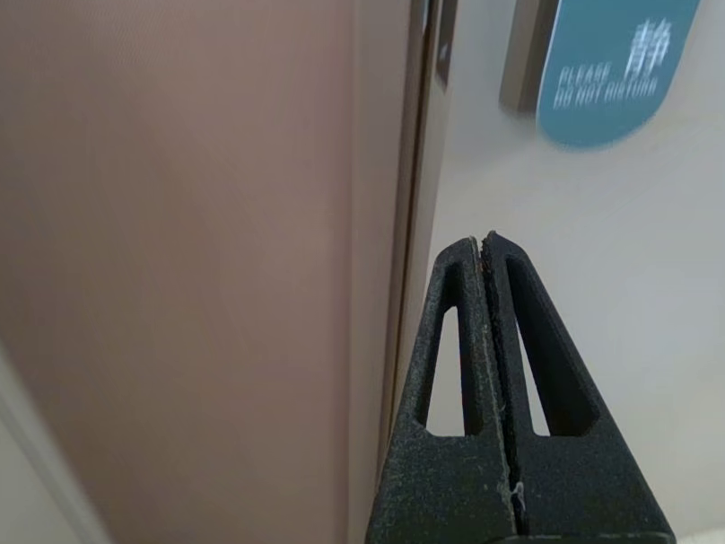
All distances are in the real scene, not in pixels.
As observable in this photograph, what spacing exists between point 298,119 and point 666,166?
0.900ft

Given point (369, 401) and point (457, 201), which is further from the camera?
point (369, 401)

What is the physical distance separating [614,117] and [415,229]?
0.166m

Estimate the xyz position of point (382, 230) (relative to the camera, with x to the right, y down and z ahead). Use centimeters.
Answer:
(1.6, -3.3, 46.6)

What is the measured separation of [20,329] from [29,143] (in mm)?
175

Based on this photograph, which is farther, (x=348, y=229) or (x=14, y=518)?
(x=348, y=229)

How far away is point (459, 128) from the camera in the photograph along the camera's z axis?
369 millimetres

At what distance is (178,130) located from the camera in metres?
0.422

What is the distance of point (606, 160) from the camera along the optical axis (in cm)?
40.5

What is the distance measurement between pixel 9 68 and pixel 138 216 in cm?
12.3

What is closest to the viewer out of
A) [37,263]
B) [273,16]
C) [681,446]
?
[273,16]

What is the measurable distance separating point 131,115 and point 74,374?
26.3cm

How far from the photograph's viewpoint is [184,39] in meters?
0.385

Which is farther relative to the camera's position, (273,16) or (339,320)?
(339,320)

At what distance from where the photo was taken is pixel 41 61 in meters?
0.383

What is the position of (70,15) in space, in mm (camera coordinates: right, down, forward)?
(-172, -152, 369)

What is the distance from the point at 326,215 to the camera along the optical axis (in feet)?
1.592

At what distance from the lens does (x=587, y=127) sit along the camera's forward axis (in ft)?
1.068

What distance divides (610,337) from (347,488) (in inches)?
15.45

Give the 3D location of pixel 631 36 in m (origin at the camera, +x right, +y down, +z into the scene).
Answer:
(0.140, -0.123, 0.294)

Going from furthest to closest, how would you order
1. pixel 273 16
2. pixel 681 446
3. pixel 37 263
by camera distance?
1. pixel 681 446
2. pixel 37 263
3. pixel 273 16

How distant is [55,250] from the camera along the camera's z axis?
18.43 inches

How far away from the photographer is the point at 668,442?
0.713 m
